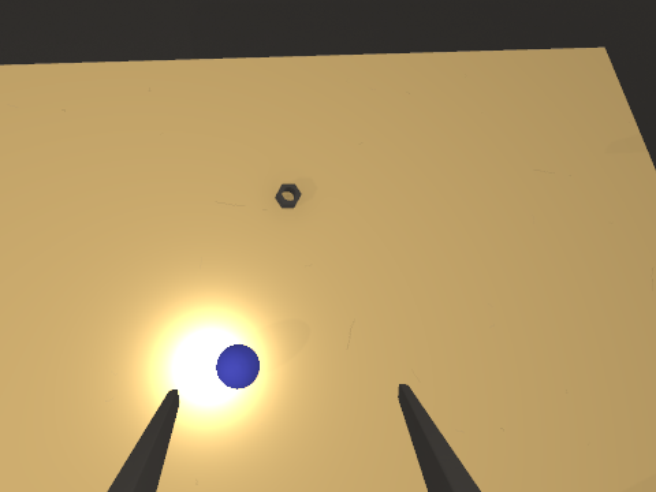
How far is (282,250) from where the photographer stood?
12.01 inches

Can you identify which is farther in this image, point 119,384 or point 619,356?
point 619,356

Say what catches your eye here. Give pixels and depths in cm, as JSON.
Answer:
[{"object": "ball", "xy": [238, 366], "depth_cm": 25.0}, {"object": "nut", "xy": [291, 190], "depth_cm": 31.5}]

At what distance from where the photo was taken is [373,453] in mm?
286

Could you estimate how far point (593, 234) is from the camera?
386 millimetres

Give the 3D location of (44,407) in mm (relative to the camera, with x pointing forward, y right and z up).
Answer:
(238, -168, -96)

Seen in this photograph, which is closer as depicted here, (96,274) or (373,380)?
(96,274)

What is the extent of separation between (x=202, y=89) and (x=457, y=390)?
11.41 inches

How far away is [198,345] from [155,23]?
4.118 ft

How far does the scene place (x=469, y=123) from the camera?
1.255ft

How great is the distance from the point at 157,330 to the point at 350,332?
130 mm

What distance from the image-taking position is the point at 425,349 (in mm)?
316

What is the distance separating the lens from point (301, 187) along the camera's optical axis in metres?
0.323

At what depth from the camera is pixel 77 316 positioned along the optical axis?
256 millimetres

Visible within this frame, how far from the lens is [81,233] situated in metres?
0.269

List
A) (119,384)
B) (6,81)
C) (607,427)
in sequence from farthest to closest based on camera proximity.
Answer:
(607,427) → (6,81) → (119,384)

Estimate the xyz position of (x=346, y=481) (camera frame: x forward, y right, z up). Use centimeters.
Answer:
(27.6, 1.1, -15.0)

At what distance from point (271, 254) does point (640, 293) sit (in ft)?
1.010
